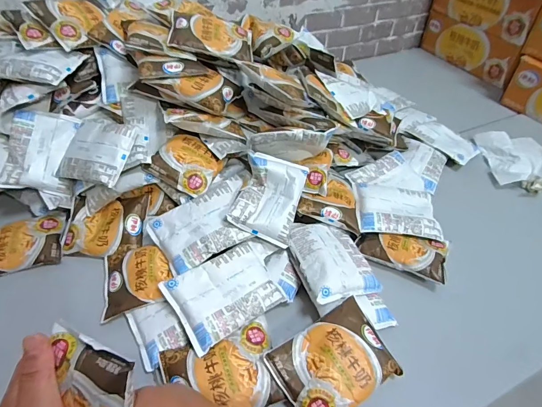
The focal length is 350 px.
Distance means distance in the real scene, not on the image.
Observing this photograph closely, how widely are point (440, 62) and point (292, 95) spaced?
2.636ft

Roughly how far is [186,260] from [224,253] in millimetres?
50

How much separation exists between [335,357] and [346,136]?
0.402 meters

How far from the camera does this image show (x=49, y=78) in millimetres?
494

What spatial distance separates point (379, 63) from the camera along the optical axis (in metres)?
1.185

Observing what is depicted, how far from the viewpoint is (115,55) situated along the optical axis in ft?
1.840

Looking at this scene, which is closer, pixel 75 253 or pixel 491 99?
pixel 75 253

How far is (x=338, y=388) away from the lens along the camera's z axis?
1.192ft

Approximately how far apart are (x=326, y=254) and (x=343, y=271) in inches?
1.17

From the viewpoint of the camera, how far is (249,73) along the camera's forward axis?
0.511m

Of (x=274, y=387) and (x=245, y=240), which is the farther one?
(x=245, y=240)

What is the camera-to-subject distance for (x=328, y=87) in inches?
21.52

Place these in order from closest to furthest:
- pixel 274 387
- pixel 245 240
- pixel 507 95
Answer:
pixel 274 387, pixel 245 240, pixel 507 95

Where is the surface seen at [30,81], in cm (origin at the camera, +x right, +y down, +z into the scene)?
(-34.3, -17.5, 50.0)

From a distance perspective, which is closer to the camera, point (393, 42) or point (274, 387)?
point (274, 387)

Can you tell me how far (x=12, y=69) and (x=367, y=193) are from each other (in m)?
0.550

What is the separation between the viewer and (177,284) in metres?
0.417

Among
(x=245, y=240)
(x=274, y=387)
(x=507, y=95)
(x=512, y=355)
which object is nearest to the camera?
(x=274, y=387)

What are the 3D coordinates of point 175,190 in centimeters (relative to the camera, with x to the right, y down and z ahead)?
(-13.9, -1.9, 51.3)

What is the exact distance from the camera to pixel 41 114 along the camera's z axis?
0.534 meters

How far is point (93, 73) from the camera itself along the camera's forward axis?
57.4 cm

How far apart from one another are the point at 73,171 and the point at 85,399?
1.101 feet

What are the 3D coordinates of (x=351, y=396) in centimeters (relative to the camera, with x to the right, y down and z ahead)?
(8.4, 20.0, 36.3)
